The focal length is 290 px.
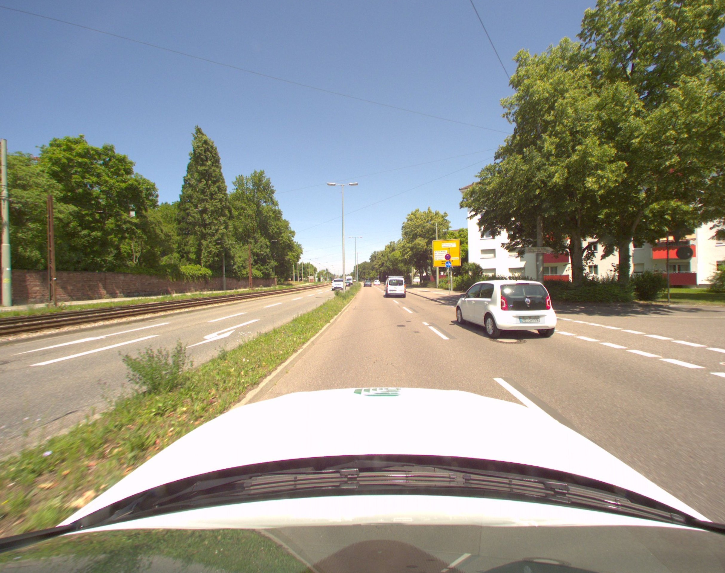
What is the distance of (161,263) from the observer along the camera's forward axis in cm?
3428

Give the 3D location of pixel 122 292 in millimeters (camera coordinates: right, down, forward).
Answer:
(-22376, 565, 27977)

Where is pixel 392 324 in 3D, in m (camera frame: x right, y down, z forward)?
(1.01, 1.26, 9.68)

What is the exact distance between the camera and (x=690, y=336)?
6.95 m

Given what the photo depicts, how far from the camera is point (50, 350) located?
23.6 feet

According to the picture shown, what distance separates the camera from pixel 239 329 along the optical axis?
29.6 ft

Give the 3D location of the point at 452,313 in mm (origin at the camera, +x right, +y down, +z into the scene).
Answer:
(3843, 1152, 12273)

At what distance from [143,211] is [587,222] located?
36.4m

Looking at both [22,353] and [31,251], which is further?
[31,251]

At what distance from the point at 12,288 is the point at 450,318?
2688cm

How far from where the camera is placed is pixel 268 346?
228 inches

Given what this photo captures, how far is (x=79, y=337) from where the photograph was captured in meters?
8.81

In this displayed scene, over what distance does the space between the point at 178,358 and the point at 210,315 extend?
35.6 ft

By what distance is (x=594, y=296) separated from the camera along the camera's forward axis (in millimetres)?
14235

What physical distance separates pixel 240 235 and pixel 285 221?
12840 mm

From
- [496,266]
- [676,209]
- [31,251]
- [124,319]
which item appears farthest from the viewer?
[496,266]

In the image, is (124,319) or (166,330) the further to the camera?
(124,319)

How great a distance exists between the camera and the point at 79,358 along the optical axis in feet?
20.4

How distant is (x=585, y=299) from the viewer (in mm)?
14507

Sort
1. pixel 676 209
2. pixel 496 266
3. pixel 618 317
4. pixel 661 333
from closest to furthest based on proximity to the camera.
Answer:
pixel 661 333, pixel 618 317, pixel 676 209, pixel 496 266

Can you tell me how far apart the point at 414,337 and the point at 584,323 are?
6.12m

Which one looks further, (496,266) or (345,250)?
(496,266)

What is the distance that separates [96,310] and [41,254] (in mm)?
8803
